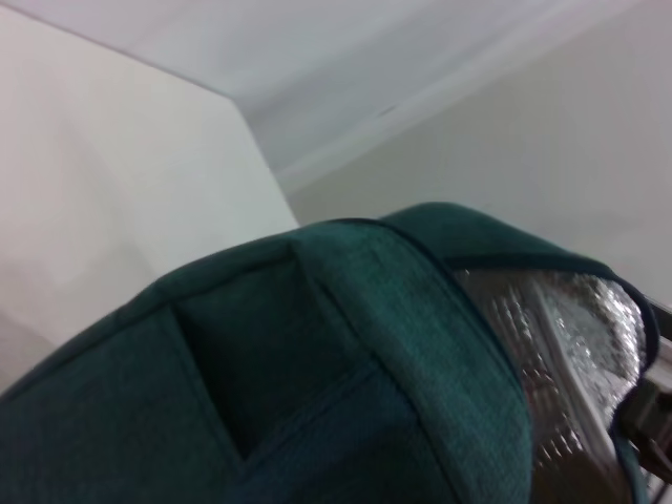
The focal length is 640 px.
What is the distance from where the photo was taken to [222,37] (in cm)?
63.5

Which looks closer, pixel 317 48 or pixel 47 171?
pixel 47 171

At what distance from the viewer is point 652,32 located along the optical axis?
1250 millimetres

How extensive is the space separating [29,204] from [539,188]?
116.8 cm

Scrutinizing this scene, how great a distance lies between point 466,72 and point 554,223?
0.408 m

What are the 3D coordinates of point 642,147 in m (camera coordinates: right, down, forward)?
(0.633, -0.218, 1.308)

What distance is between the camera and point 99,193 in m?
0.448

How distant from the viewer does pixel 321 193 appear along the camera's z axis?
1444mm

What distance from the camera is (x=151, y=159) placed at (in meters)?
0.543

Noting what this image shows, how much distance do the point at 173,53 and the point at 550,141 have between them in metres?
0.937

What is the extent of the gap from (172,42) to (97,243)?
26.1cm

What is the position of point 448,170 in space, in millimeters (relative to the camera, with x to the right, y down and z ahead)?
(258, -182, 1382)

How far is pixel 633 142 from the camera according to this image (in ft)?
4.292

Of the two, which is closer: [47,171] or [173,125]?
[47,171]

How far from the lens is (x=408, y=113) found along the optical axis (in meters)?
1.258

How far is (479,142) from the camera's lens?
135.6 centimetres

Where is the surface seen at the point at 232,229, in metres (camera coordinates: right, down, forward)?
(-0.095, -0.025, 0.630)

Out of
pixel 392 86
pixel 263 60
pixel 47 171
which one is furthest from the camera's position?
pixel 392 86

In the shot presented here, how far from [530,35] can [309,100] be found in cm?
44.5

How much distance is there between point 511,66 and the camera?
4.159 ft

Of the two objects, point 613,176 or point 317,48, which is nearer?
point 317,48

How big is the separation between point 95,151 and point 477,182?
3.400ft

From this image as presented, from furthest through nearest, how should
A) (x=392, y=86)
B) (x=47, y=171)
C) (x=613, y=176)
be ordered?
(x=613, y=176)
(x=392, y=86)
(x=47, y=171)
